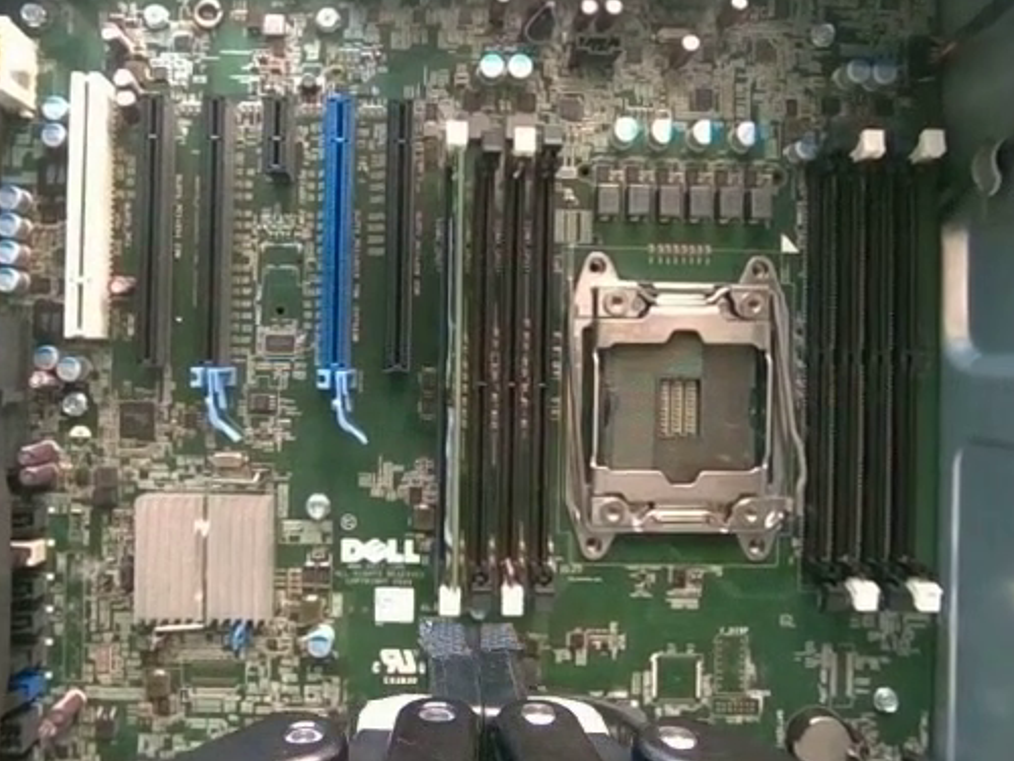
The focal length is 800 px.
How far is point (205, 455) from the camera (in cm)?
27.1
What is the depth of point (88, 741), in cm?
26.8
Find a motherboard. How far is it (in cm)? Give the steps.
Pixel: (424, 303)
Edge pixels: (33, 364), (923, 367)
Apparent span = sqrt((923 - 33)**2 + (367 - 364)**2) = 890 px
Physical span ~ 30.1 cm
Depth = focal length * physical span / apparent span = 800 * 30.1 / 890 = 27.1 cm
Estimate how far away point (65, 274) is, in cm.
25.6
